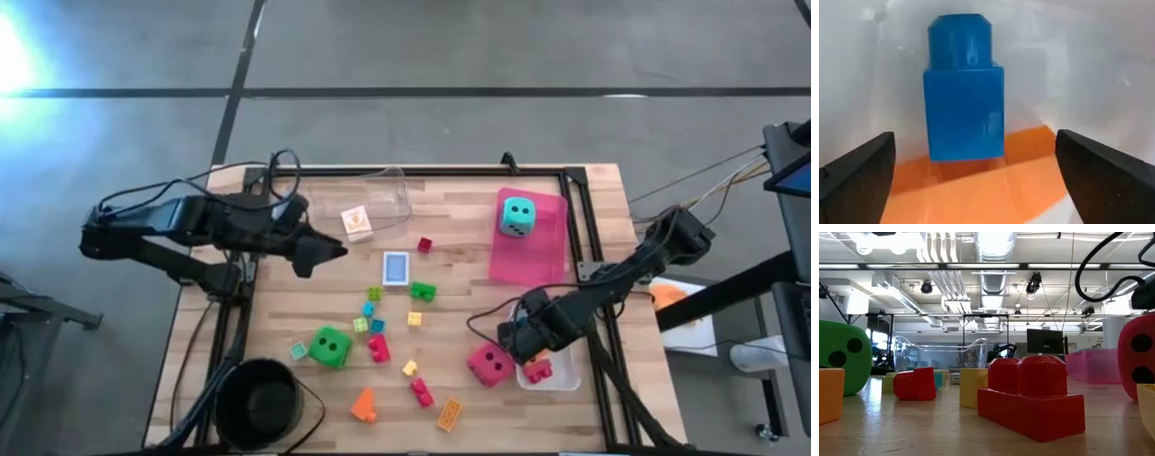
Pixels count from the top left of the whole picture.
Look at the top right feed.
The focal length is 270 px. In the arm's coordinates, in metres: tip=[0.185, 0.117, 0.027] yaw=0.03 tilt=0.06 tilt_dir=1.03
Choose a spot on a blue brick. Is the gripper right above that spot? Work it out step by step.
Blue brick: pixel (965, 110)
Spot straight below the gripper: (983, 145)
Gap right in the picture ≈ -0.009 m
Gap up in the picture ≈ 0.015 m
Picture right, in the arm's axes = (cos(yaw), sin(yaw)) = (cos(0.03), sin(0.03)) = (1.000, 0.030)
Picture up, in the arm's axes = (-sin(yaw), cos(yaw)) = (-0.030, 1.000)
Move = gap right × picture right + gap up × picture up = -0.009 × (1.000, 0.030) + 0.015 × (-0.030, 1.000) = (-0.009, 0.015) m
Goal = tip + move = (0.185, 0.117) + (-0.009, 0.015) = (0.176, 0.132) m
Distance to move = √((-0.009)² + 0.015²) = 0.017 m
Lined up (within 0.02 m)? 0.017 < 0.02, so yes
